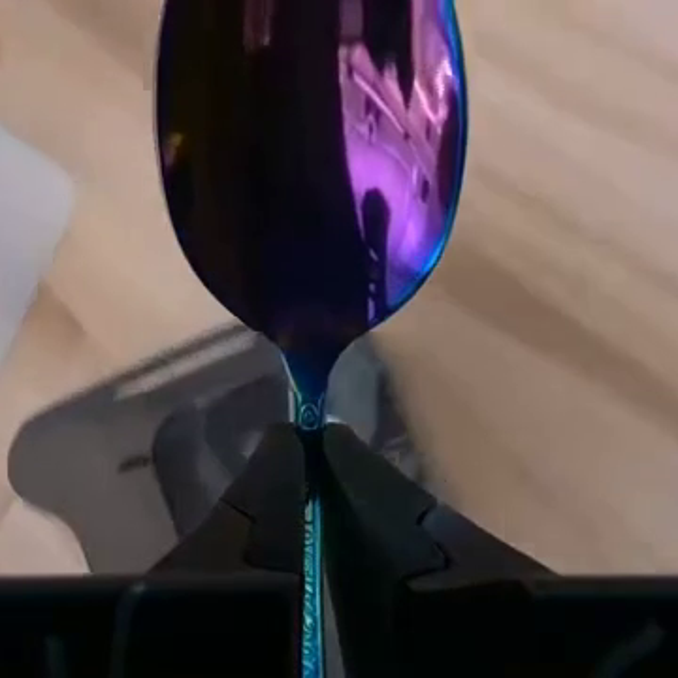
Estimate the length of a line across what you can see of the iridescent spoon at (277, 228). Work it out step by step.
Actual size ≈ 4.5 cm
Edges: (176, 228), (449, 228)
Apparent size = 449 - 176 = 273 px
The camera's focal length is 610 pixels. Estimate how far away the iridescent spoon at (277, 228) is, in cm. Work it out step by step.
Depth = focal length * actual size / apparent size = 610 * 4.5 / 273 = 10.1 cm
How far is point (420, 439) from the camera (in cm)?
25.2
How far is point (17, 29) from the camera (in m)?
0.328
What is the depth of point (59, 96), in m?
0.318
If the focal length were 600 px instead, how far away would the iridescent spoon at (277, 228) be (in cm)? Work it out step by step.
Depth = focal length * actual size / apparent size = 600 * 4.5 / 273 = 9.9 cm
